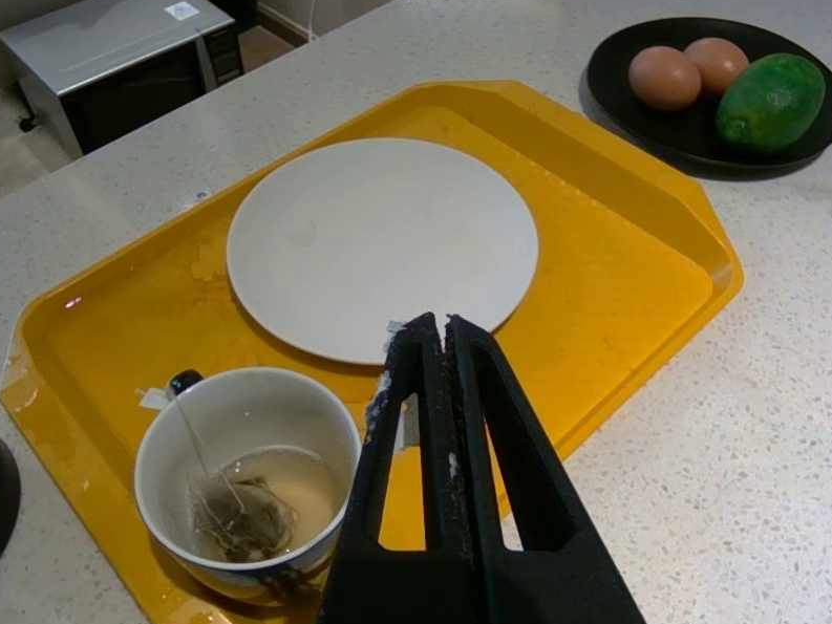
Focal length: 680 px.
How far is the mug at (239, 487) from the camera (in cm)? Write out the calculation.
Real size: about 9.4 cm
Endpoints: (211, 587), (273, 368)
Size in pixels = sqrt((273 - 211)^2 + (587 - 368)^2) = 228 px
Distance from the camera = focal length * real size / size in pixels = 680 * 9.4 / 228 = 28.0 cm
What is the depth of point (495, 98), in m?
0.53
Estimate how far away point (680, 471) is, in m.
0.38
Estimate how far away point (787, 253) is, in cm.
47.3
